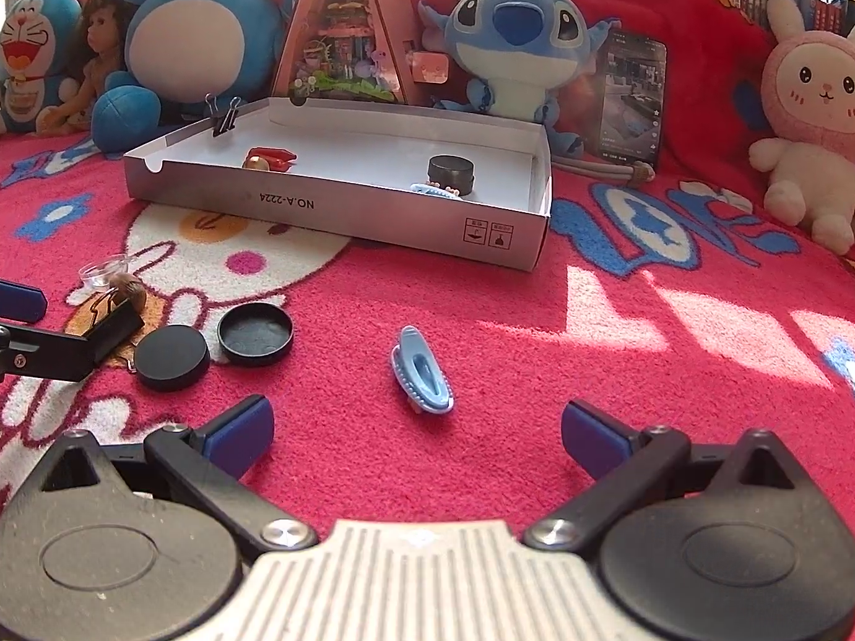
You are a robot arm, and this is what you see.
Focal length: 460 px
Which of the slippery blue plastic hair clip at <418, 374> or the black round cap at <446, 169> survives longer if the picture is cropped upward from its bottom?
the black round cap

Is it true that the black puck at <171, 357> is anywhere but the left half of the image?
no

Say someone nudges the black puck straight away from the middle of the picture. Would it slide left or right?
left

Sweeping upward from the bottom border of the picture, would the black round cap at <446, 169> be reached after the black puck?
yes

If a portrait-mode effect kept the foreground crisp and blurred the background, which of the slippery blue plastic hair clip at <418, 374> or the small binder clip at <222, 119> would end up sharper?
the slippery blue plastic hair clip

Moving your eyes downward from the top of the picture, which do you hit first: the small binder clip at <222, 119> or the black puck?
the small binder clip

